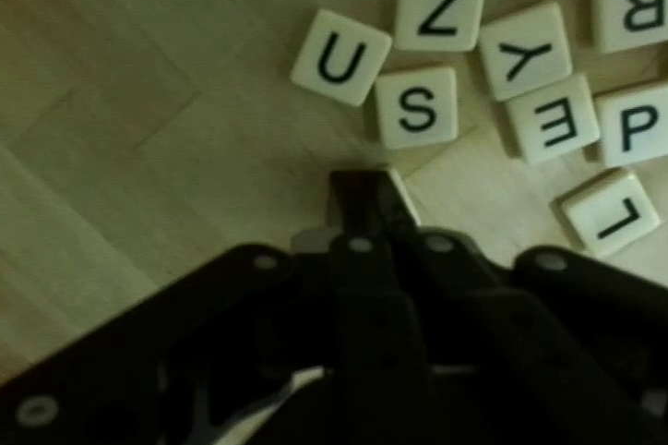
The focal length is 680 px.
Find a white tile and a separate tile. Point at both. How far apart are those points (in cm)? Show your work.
White tile: pixel (345, 48), depth ≈ 15.7 cm
Separate tile: pixel (550, 113), depth ≈ 16.3 cm
Gap across the image ≈ 5.2 cm
Depth gap = 16.3 - 15.7 = 0.6 cm
Distance = sqrt(gap across the image^2 + depth gap^2) = sqrt(5.2^2 + 0.6^2) = 5.2 cm
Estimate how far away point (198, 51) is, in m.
0.162
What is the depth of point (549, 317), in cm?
9.8
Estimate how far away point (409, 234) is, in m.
0.135
